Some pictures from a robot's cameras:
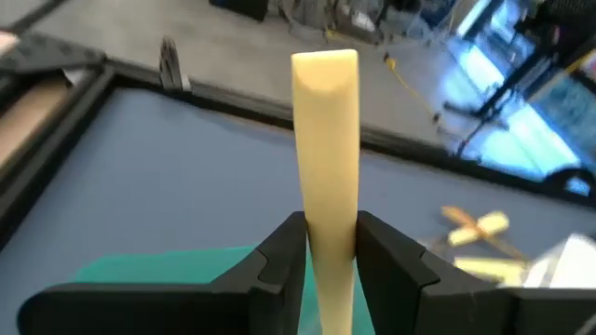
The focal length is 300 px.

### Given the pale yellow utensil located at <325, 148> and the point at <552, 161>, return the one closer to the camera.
That's the pale yellow utensil located at <325, 148>.

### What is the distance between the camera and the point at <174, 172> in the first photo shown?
It's roughly 10.1 inches from the lens.

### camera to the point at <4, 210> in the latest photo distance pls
Looks like 7.2 inches.

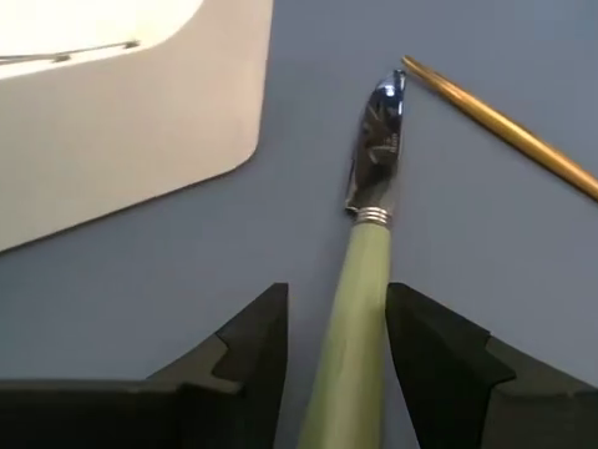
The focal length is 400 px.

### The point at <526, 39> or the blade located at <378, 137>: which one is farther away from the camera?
The point at <526, 39> is the more distant one.

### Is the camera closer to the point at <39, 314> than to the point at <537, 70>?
Yes

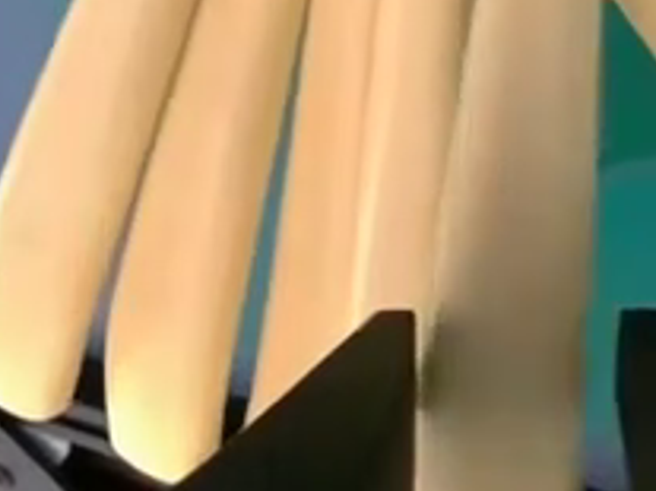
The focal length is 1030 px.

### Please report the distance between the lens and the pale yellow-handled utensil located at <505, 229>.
It's 3.9 inches away.

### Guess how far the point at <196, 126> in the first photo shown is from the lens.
11.8 inches from the camera.

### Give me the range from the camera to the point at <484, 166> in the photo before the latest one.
I'd say 6.9 inches.

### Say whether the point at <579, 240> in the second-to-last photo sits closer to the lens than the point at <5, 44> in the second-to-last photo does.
Yes

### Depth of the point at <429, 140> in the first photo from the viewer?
Around 90.2 inches.

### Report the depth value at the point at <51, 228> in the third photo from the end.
Approximately 7.7 inches.

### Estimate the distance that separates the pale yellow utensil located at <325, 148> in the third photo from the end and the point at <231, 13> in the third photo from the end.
Looks like 110.2 inches.

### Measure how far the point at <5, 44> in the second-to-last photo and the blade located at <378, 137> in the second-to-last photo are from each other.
They're about 7.3 inches apart.

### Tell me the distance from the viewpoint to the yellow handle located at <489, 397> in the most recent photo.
It's 3.8 inches away.

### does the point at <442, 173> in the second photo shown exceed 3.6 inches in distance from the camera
Yes

